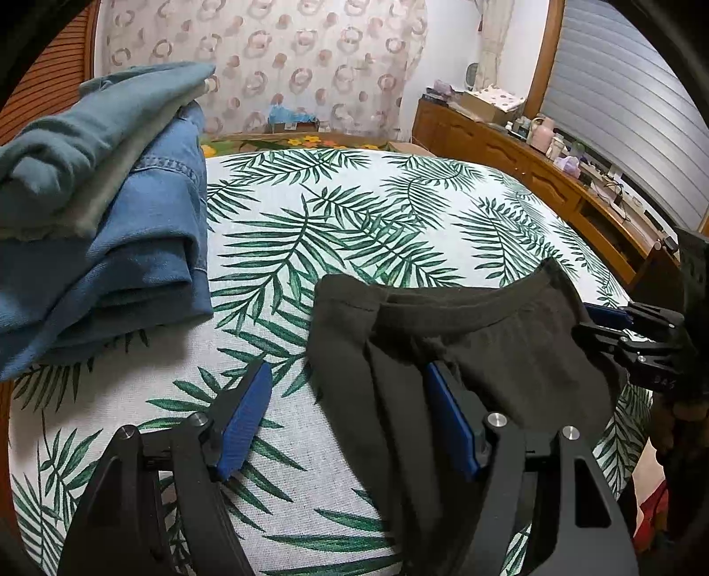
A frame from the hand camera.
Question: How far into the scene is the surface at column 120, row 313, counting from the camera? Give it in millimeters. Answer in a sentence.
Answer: In camera coordinates, the surface at column 120, row 313 has a depth of 95 mm.

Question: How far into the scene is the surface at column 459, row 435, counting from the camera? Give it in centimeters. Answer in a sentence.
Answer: Measured from the camera, the surface at column 459, row 435 is 7.0 cm away.

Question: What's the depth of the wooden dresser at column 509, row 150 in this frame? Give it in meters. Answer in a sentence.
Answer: In this image, the depth of the wooden dresser at column 509, row 150 is roughly 1.165 m.

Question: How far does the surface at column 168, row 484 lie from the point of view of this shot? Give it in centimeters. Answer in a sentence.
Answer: From the viewpoint of this photo, the surface at column 168, row 484 is 7.4 cm away.

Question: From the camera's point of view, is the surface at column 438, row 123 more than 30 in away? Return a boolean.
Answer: True

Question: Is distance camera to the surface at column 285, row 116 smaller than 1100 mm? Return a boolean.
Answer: False

